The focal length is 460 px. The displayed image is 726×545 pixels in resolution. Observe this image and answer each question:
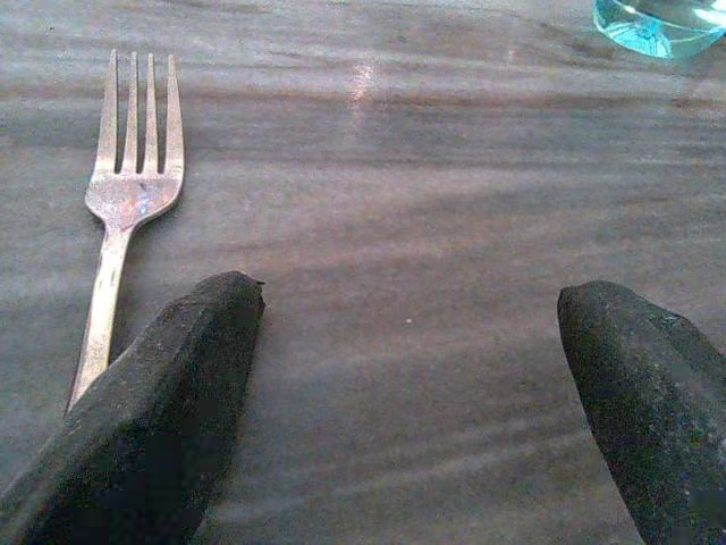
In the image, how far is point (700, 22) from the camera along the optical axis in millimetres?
211

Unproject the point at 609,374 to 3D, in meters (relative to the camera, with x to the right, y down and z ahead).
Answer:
(0.042, 0.018, 0.077)

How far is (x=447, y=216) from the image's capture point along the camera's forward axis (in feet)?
0.415

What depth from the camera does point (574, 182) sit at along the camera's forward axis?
145mm

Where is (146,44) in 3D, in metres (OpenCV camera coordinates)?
(-0.073, -0.074, 0.154)

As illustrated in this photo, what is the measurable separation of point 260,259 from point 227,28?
107 mm

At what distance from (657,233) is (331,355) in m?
0.106

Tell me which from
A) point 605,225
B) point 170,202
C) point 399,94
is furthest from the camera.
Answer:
point 399,94

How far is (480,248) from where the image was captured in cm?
12.1

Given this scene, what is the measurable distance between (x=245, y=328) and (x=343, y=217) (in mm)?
43

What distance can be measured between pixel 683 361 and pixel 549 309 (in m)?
0.047

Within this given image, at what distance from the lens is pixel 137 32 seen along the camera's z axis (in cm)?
15.8

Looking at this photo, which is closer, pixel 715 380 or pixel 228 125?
pixel 715 380

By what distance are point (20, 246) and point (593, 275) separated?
138mm

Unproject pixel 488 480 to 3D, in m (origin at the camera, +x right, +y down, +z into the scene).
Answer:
(0.023, 0.040, 0.085)

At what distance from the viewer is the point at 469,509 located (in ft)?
0.269

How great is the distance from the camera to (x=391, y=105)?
0.155 metres

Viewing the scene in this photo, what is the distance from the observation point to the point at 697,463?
58 mm

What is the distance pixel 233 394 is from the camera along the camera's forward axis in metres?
0.083

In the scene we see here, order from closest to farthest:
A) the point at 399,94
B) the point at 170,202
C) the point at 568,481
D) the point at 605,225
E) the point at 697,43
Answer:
the point at 568,481, the point at 170,202, the point at 605,225, the point at 399,94, the point at 697,43

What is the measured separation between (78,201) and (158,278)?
0.102 ft

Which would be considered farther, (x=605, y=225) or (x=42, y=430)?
(x=605, y=225)

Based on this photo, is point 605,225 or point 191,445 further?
point 605,225
